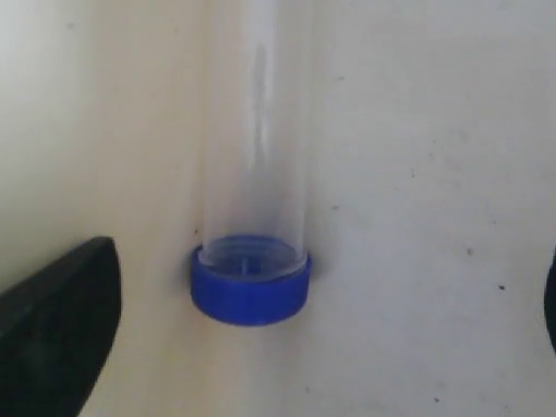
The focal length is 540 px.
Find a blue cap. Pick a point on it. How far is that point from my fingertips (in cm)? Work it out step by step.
Where the fingertips would meet: pixel (335, 275), depth ≈ 12.0 cm
Blue cap: pixel (234, 302), depth ≈ 14.1 cm
Ahead = object depth - fingertip depth = 14.1 - 12.0 = 2.1 cm
Right of the fingertips ≈ -2.6 cm
Down from the fingertips ≈ 1.2 cm
Straight-line distance = √(ahead² + right² + down²) = √(2.1² + (-2.6)² + 1.2²) = 3.6 cm
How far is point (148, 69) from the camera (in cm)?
13.4
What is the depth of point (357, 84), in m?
0.151
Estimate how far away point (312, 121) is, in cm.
15.6
